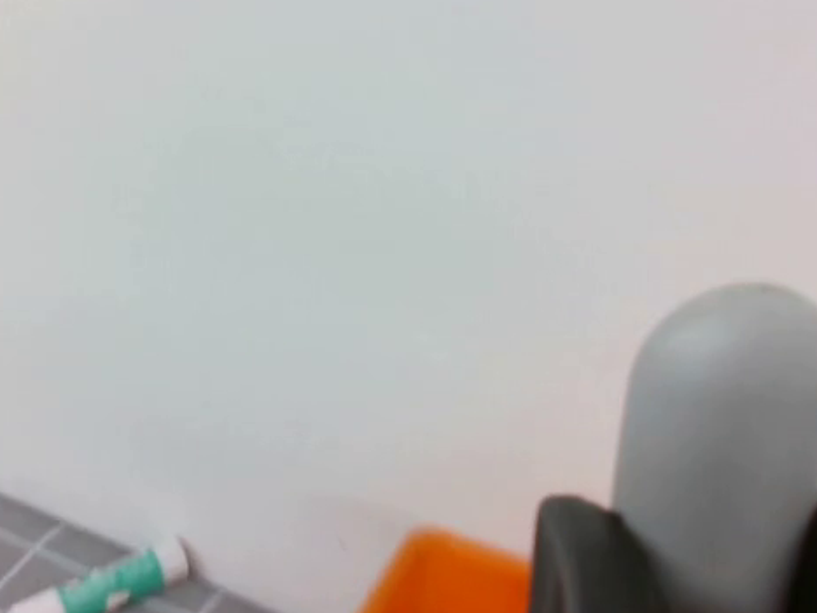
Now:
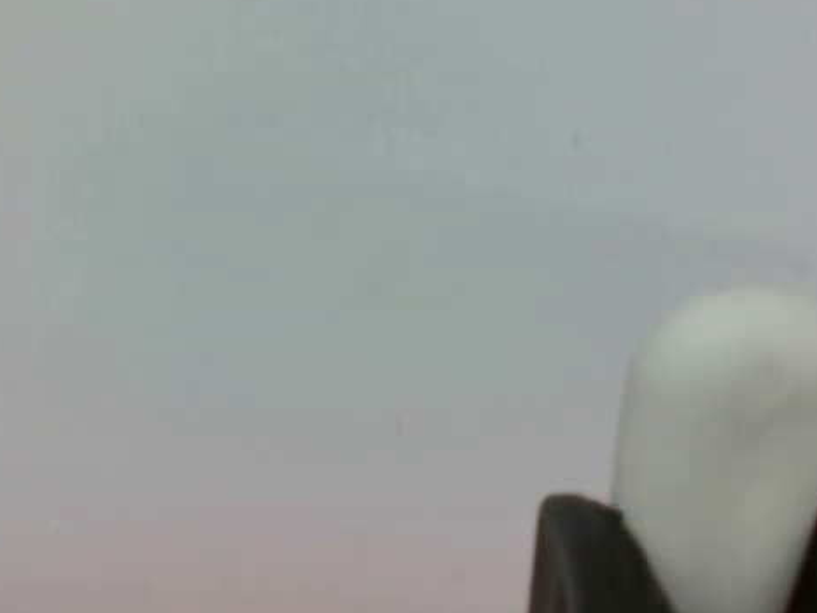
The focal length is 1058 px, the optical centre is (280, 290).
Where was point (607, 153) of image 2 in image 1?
out of view
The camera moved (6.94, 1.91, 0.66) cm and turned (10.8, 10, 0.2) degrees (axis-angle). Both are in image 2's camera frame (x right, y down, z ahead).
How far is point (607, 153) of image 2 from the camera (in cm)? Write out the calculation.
In image 1: out of view, so can't triangulate
Depth by eye ~ 28.1 cm
